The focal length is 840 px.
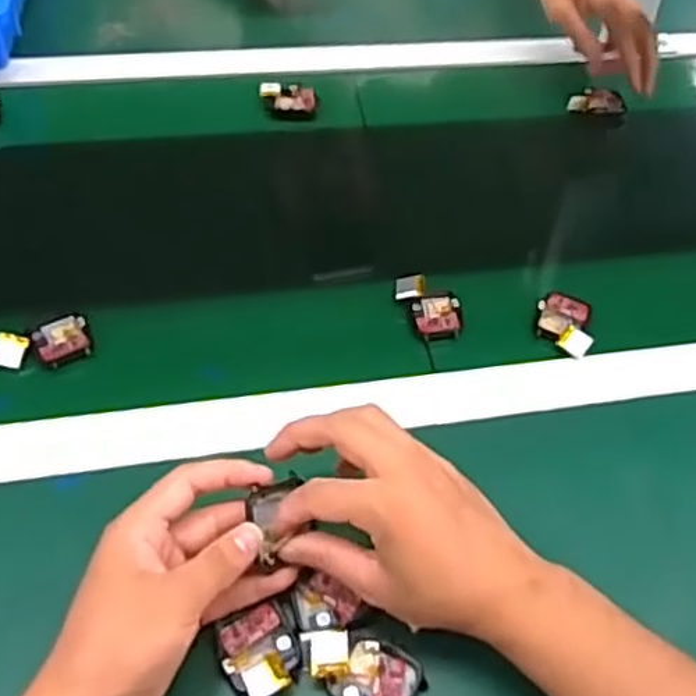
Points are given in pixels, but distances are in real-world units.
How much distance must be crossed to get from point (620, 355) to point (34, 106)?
1.849 feet

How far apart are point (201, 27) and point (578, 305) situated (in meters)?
0.546

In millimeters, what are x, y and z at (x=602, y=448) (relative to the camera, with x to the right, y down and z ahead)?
(167, 65, 542)

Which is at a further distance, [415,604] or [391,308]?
[391,308]

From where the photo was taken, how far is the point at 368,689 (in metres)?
0.441

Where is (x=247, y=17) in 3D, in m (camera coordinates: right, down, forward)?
(-0.114, -0.380, 0.941)

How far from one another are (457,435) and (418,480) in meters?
0.141

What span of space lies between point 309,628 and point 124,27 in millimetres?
654

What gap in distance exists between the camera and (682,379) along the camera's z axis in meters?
0.566

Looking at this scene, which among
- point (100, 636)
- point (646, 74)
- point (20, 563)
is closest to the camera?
point (100, 636)

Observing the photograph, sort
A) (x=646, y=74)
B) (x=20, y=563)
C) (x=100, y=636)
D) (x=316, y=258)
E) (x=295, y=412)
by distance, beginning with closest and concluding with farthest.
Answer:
(x=100, y=636)
(x=20, y=563)
(x=295, y=412)
(x=646, y=74)
(x=316, y=258)

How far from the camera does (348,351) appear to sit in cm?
60.3

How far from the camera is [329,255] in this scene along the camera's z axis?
1333 mm

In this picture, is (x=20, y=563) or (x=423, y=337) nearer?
(x=20, y=563)

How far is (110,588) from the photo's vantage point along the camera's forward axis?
40.6cm

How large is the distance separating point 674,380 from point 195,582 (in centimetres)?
34.4

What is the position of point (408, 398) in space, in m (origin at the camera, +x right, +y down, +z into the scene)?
(0.043, 0.033, 0.572)

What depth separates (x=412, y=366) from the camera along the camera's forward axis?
59.1 centimetres

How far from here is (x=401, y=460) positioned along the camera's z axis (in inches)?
16.94

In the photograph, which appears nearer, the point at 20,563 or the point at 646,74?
the point at 20,563

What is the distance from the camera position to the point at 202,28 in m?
0.900

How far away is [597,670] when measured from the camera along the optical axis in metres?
0.389

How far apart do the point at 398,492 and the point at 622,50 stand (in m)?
0.522
